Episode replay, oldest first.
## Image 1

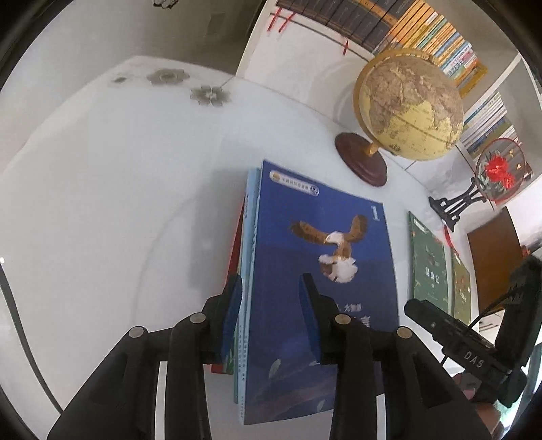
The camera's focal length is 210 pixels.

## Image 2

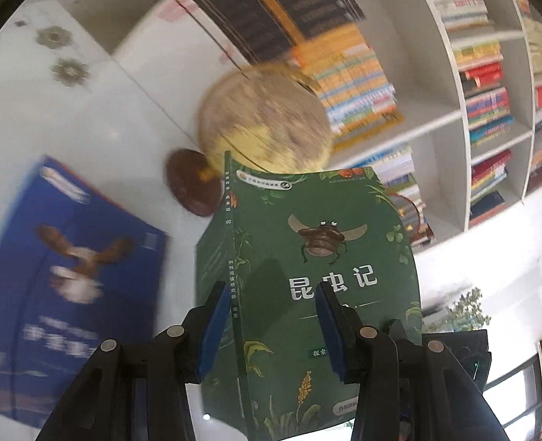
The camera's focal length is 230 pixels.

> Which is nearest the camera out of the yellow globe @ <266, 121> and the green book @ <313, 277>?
The green book.
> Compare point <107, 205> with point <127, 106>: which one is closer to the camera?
Point <107, 205>.
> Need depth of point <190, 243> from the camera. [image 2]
34.4 cm.
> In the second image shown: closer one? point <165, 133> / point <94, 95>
Point <94, 95>.
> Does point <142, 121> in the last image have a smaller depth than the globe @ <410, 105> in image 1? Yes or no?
No.
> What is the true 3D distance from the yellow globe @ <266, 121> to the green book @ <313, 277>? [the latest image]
18.1 cm.
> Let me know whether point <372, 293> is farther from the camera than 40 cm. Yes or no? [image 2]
No.
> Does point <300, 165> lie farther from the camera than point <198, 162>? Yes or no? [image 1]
Yes.
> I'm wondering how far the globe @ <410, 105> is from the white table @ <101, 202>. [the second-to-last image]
39.5 cm.
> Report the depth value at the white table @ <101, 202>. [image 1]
16.8 cm.
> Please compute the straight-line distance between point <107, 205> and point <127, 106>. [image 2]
23.5 cm.
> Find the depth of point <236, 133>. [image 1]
28.4 cm.
